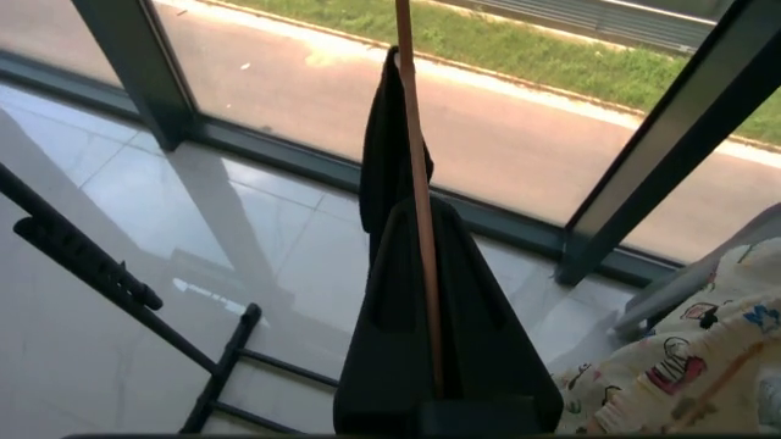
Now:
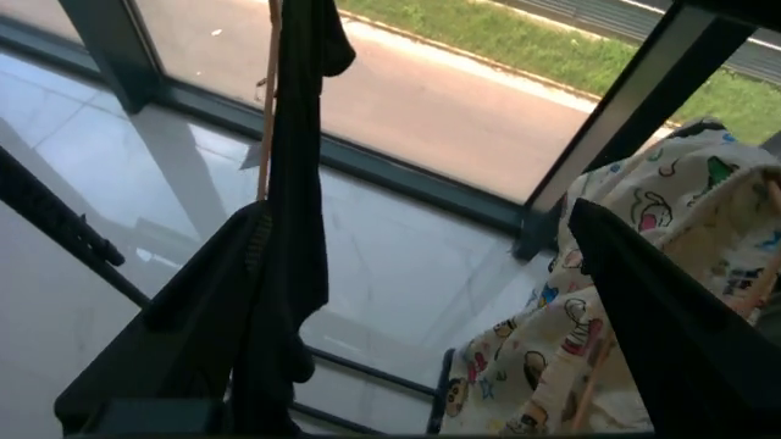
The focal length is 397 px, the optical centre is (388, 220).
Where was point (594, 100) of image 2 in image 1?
[624, 111]
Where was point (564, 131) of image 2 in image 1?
[593, 143]
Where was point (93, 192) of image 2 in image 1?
[133, 227]
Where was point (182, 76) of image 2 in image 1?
[214, 112]
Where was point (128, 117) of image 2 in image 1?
[165, 155]
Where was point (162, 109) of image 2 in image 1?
[197, 145]
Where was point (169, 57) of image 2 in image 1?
[201, 94]
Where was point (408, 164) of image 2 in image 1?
[435, 184]
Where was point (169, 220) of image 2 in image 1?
[204, 251]
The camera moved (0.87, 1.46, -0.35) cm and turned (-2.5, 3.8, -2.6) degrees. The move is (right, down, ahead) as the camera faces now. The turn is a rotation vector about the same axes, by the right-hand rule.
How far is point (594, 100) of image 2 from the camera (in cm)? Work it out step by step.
In image 1: (624, 111)
Lens distortion: small
With the camera's turn undone = (624, 111) rotated by (2.5, -3.8, 2.6) degrees = (597, 107)
Shift in y = 107 - 100 = 7 px, too small to triangulate
Estimated depth ≈ 90.5 cm
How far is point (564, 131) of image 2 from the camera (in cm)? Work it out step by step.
In image 1: (593, 143)
Lens distortion: small
With the camera's turn undone = (593, 143) rotated by (2.5, -3.8, 2.6) degrees = (566, 136)
Shift in y = 136 - 131 = 5 px, too small to triangulate
Estimated depth ≈ 99.6 cm
